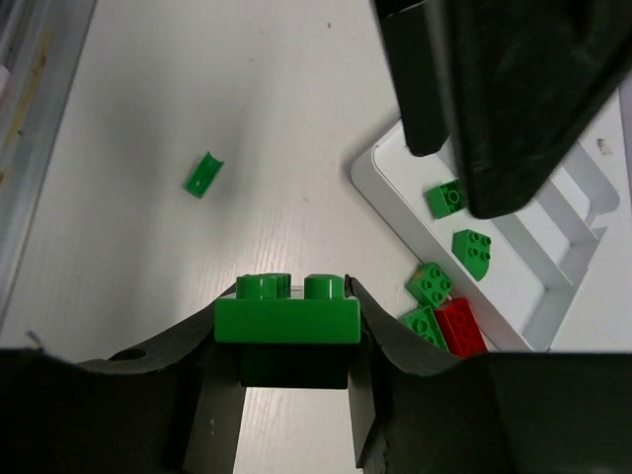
Query: Say whether the spot at (551, 275) sits closer to the lens than the spot at (5, 226) does. (Y/N)
Result: N
Query: Say whether the spot at (164, 59) sits closer to the lens than the spot at (375, 458) does. (Y/N)
Result: N
Query: Say whether the spot at (1, 322) sits closer to the lens than the spot at (311, 339) does. (Y/N)
Result: N
Query: what is distance between the spot at (311, 339) and the spot at (375, 458)
Result: 27 millimeters
Query: Camera-to-spot at (592, 393) range?
Result: 32 millimeters
